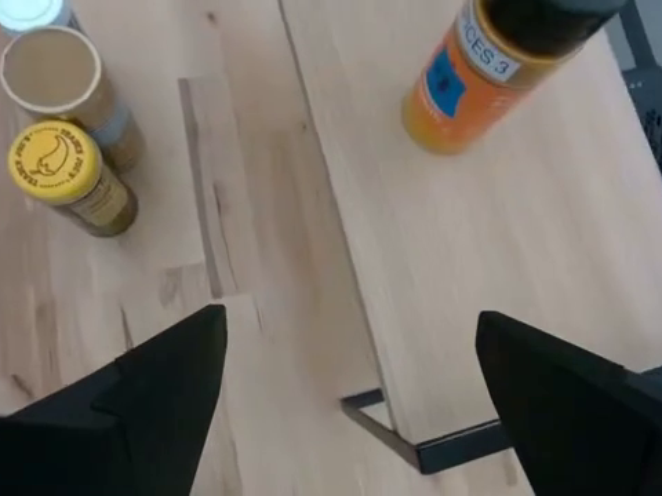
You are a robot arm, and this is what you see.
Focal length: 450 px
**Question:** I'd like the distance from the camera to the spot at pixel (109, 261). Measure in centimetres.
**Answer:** Around 35.1 centimetres

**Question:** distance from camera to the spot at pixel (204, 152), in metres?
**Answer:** Around 0.381 metres

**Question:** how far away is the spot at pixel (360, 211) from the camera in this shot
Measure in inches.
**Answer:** Around 9.4 inches

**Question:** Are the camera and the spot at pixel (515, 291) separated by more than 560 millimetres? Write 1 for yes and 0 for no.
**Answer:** 0

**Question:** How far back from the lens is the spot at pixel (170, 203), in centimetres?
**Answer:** Around 36.8 centimetres

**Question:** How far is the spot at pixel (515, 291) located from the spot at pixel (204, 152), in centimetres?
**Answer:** Around 27.0 centimetres

